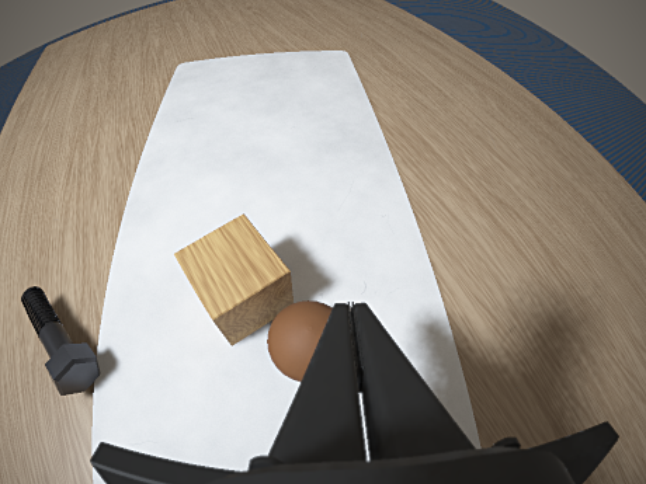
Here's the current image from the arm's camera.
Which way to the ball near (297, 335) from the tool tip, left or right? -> left
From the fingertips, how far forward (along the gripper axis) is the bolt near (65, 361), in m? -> 0.010 meters
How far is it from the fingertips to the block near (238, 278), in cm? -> 6.9 centimeters
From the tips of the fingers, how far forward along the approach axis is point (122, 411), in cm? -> 1.4 centimeters
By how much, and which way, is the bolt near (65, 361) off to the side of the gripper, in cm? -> 14.9 centimeters to the left
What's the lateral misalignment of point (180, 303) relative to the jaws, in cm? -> 9.8 centimeters to the left
